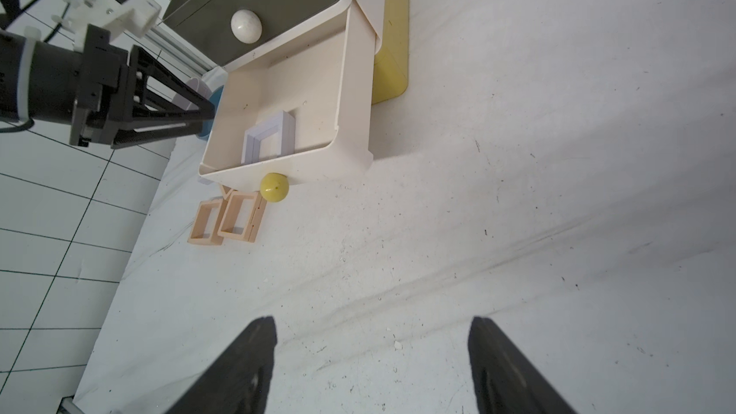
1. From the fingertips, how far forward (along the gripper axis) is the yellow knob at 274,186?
about 18.7 centimeters
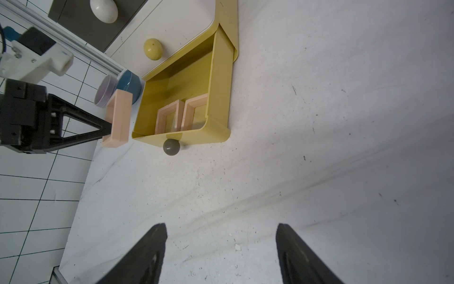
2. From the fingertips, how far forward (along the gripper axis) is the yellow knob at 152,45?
about 21.6 centimeters
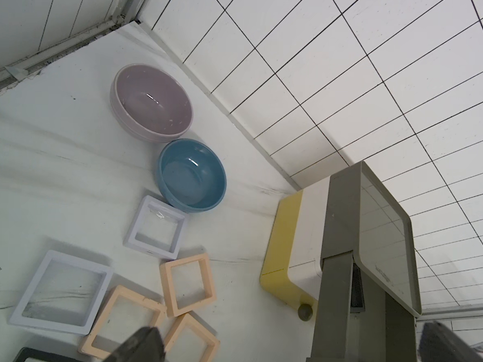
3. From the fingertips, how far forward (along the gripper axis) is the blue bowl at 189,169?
about 37.5 centimeters
